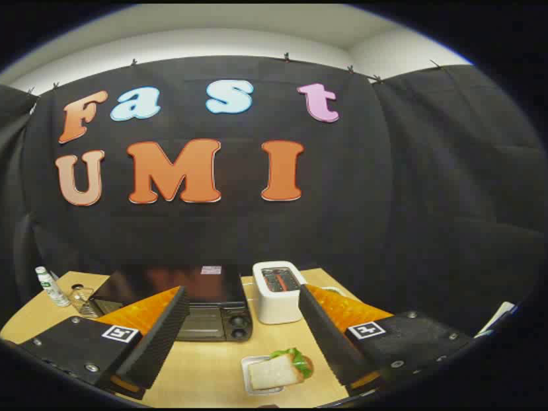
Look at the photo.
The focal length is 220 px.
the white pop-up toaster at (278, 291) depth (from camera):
50 cm
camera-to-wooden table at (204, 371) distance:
33 cm
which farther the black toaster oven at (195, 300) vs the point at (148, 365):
The black toaster oven at (195, 300)
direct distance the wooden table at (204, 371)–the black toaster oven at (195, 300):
21 cm
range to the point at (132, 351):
5 cm
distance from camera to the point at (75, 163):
60 cm
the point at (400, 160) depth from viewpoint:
93 cm
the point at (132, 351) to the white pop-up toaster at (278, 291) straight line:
48 cm
